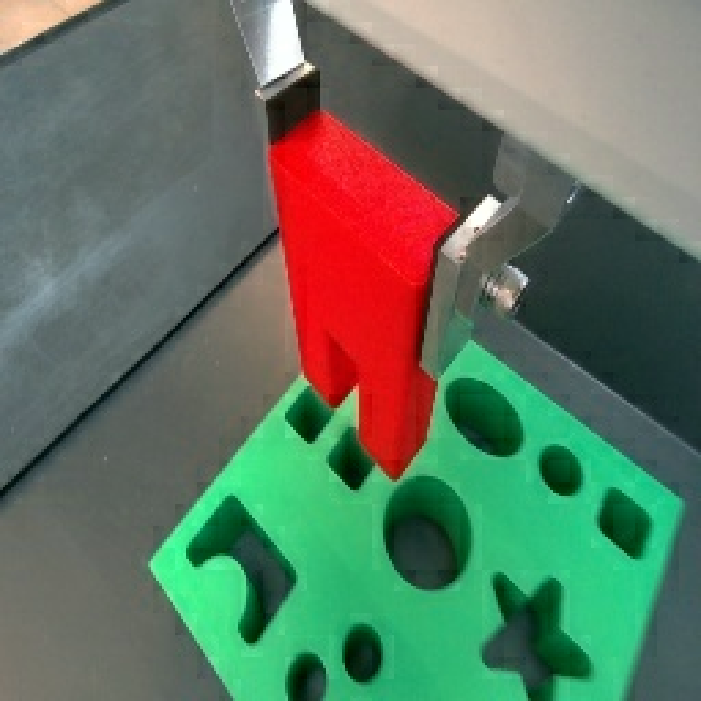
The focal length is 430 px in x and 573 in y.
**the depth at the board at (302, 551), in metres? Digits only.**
0.252

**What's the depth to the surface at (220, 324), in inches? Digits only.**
15.6

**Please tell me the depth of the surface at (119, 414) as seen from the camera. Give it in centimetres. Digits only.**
35.7

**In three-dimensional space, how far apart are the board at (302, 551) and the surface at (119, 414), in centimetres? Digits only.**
20.1

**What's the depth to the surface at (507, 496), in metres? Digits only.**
0.262

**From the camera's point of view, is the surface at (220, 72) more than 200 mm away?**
Yes

